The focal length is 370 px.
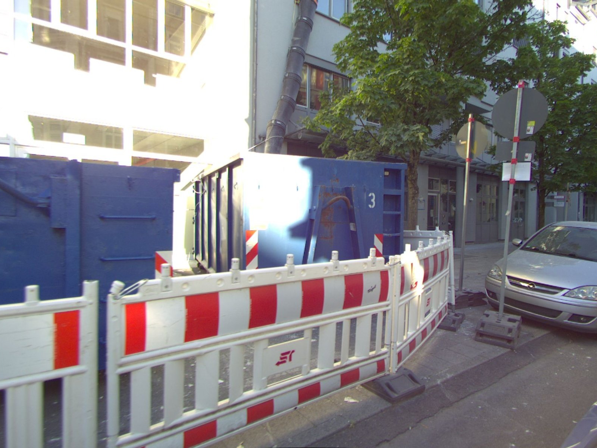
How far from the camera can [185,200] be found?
411 inches

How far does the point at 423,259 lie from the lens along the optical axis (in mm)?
3729

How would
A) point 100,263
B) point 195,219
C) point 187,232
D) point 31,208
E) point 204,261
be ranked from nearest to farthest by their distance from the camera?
point 31,208 → point 100,263 → point 204,261 → point 195,219 → point 187,232

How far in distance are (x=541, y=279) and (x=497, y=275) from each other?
58 centimetres

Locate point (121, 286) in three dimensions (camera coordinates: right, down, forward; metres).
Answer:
(-3.22, 1.10, 6.86)

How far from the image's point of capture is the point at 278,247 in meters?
4.57

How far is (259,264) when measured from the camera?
450 cm

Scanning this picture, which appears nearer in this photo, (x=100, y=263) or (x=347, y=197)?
(x=100, y=263)

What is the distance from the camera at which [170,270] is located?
8801mm

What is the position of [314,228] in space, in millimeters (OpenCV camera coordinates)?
(200, 57, 4569)

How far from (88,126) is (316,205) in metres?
8.04

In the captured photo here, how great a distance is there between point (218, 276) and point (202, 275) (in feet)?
6.26

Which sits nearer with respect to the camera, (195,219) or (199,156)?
(195,219)

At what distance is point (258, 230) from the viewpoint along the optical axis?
4.61m

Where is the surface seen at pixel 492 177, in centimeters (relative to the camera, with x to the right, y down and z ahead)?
(1009, -230, 1896)

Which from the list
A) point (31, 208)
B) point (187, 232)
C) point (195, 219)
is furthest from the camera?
point (187, 232)

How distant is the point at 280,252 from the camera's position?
4603 millimetres

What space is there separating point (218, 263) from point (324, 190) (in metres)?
2.43

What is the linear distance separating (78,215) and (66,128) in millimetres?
9060

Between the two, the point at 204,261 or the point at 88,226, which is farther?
the point at 204,261

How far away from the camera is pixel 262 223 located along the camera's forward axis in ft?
14.8

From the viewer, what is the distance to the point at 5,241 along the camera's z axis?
261 centimetres

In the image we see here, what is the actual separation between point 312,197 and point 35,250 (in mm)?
2934
